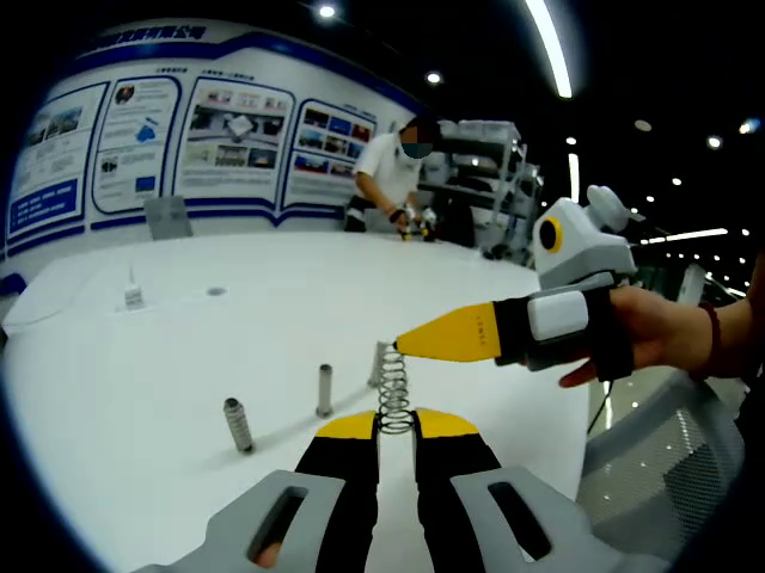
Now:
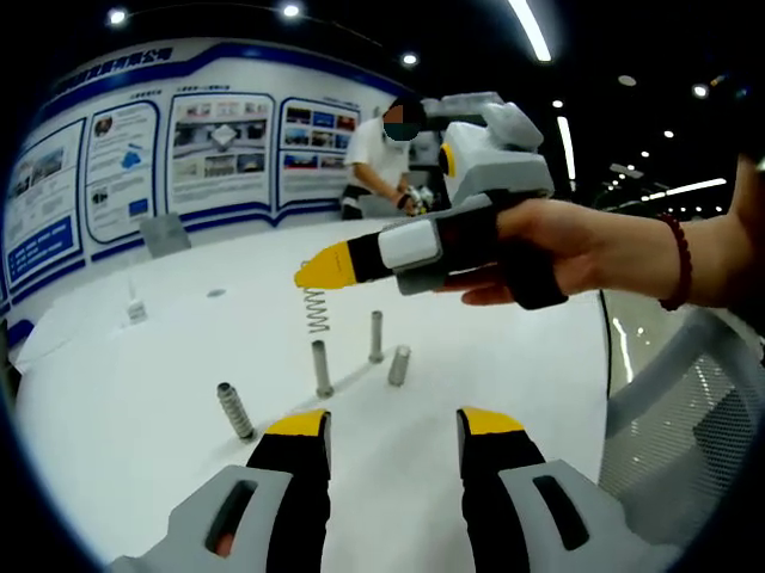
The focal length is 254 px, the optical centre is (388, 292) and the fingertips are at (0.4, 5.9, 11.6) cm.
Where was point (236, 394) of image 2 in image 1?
[242, 410]
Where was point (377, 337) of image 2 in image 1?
[379, 365]
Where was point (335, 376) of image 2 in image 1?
[334, 397]
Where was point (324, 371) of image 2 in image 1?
[327, 393]
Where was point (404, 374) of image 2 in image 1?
[401, 400]
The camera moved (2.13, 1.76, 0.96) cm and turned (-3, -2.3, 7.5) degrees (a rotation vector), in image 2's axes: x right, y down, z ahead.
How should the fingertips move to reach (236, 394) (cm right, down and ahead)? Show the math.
In image 1: (242, 410)
Lens distortion: too large to triangulate
Estimated depth ~ 14.8 cm
Right of the camera ~ -11.0 cm
Down from the camera ~ 7.4 cm
From the fingertips = (right, down, depth) - fingertips = (-11.0, 7.4, 14.8) - (0.4, 5.9, 11.6) = (-11.4, 1.5, 3.2) cm
Is that point where the fingertips would close? no
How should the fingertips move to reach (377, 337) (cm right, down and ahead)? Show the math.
In image 1: (379, 365)
Lens distortion: small
Corrected for the turn = (379, 365) rotated by (3, 2.3, -7.5) degrees = (398, 351)
Shift in x = 398 - 377 = 21 px
Pixels from centre = 398 - 388 = 10 px
Depth = (focal length * move right - pixels from centre * move ahead) / shift = (254 * 2.13 - 10 * 0.96) / 21 = (541.02 - 9.6) / 21 = 531.42 / 21 = 25.3 cm
Right of the camera = (x - centre x) * depth / focal length = (377 - 388) * 25.3 / 254 = -1.1 cm
Down from the camera = (y - centre y) * depth / focal length = (337 - 292) * 25.3 / 254 = 4.5 cm
From the fingertips = (right, down, depth) - fingertips = (-1.1, 4.5, 25.3) - (0.4, 5.9, 11.6) = (-1.5, -1.4, 13.7) cm
Is that point where the fingertips would close? no
